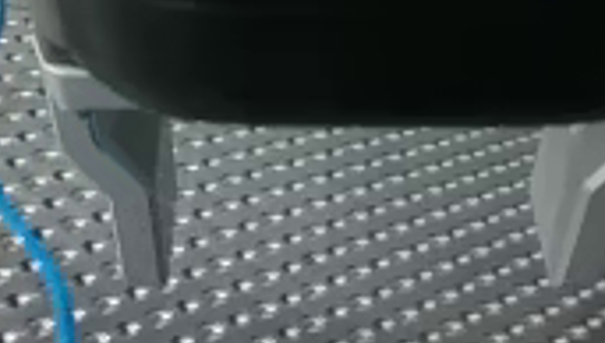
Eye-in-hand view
range delta the point at column 454, row 167 minus the point at column 30, row 118 ... 8 centimeters
the point at column 65, row 277 vs the point at column 490, row 284 nearer ... The point at column 65, row 277
camera-to-point at column 390, row 5 distance ... 9 centimeters
depth at the point at column 447, row 309 ... 45 centimeters
the point at column 30, row 118 distance from the point at column 490, row 284 ... 22 centimeters
the point at column 306, row 330 distance from viewpoint ... 41 centimeters
distance between the point at column 454, row 167 and the point at column 65, row 277 ... 23 centimeters
